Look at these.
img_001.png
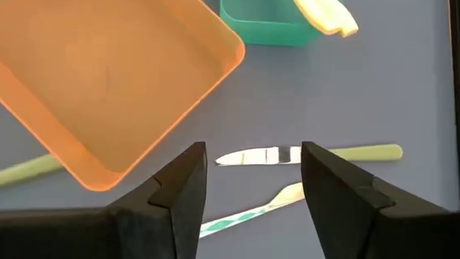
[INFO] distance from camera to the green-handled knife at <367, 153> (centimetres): 32.6
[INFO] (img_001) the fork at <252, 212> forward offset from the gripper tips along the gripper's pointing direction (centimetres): 14.5
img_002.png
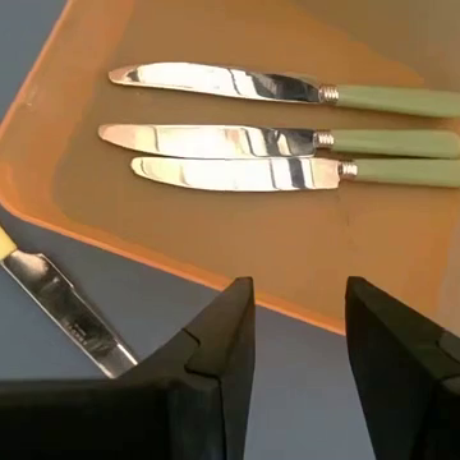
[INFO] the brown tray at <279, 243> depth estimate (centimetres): 23.3
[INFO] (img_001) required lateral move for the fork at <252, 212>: right
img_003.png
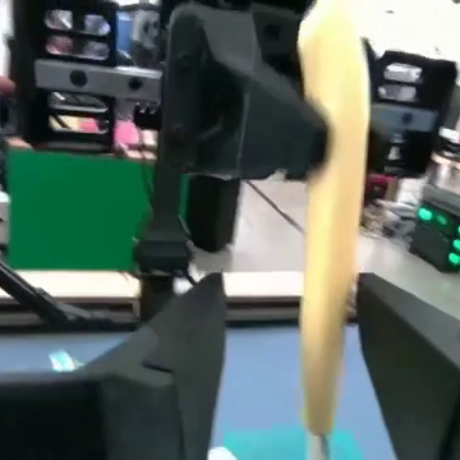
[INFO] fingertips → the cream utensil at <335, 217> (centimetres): 2.4
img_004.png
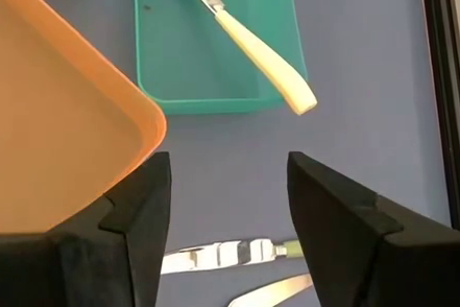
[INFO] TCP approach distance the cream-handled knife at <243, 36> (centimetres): 17.1
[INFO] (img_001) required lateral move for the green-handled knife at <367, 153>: right
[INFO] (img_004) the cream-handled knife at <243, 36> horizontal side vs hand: right
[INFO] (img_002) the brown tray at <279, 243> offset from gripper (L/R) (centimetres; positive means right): -0.2
